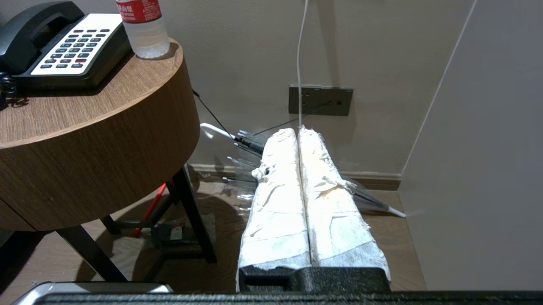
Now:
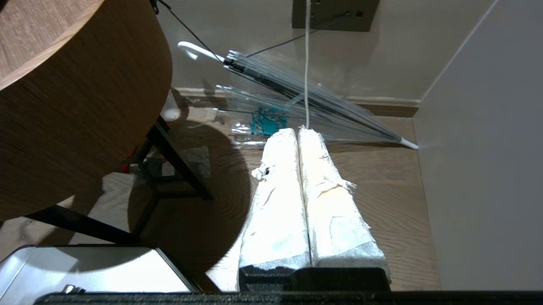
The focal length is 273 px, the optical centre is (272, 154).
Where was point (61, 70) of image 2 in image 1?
[144, 109]
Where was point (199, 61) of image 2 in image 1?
[214, 140]
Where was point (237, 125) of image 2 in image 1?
[242, 193]
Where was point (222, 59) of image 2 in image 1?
[233, 137]
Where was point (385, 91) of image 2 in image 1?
[369, 166]
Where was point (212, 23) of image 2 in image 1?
[228, 110]
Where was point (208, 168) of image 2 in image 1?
[213, 233]
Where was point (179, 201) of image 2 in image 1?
[184, 264]
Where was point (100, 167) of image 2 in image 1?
[143, 189]
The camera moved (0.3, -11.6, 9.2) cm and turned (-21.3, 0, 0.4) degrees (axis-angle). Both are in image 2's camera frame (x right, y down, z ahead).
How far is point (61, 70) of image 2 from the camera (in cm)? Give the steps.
Match in image 1: (144, 109)
Lens distortion: small
Corrected for the turn = (144, 109) rotated by (21.3, 0, -0.4) degrees = (125, -7)
Disparity in y = -7 - 70 = -77 px
Pixels from centre = -7 - 154 = -161 px
Depth = (focal length * move down - pixels from centre * move ahead) / disparity = (273 * (-11.6) - (-161) * 9.2) / (-77) = (-3166.8 - (-1481.2)) / (-77) = -1685.6 / (-77) = 21.9 cm
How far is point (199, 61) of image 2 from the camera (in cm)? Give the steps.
Match in image 1: (214, 140)
Lens distortion: small
Corrected for the turn = (214, 140) rotated by (21.3, 0, -0.4) degrees = (208, 32)
Disparity in y = 32 - 61 = -29 px
Pixels from centre = 32 - 154 = -122 px
Depth = (focal length * move down - pixels from centre * move ahead) / disparity = (273 * (-11.6) - (-122) * 9.2) / (-29) = (-3166.8 - (-1122.4)) / (-29) = -2044.4 / (-29) = 70.5 cm
